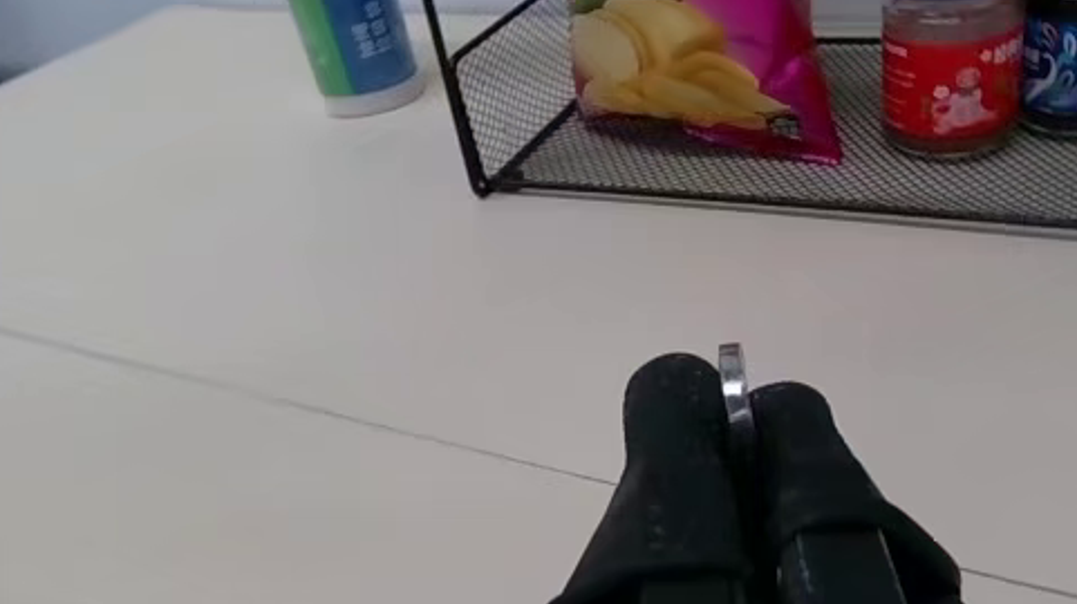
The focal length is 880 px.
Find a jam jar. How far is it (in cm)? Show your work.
Position in the image: (952, 27)
Endpoints: (883, 42), (1022, 42)
Size in the image = 1022 - 883 = 139 px
Physical size ≈ 5.4 cm
Distance = focal length × physical size / size in the image = 880 × 5.4 / 139 = 34.2 cm
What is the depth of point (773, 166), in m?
0.394
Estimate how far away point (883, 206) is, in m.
0.349
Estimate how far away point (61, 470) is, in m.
0.298
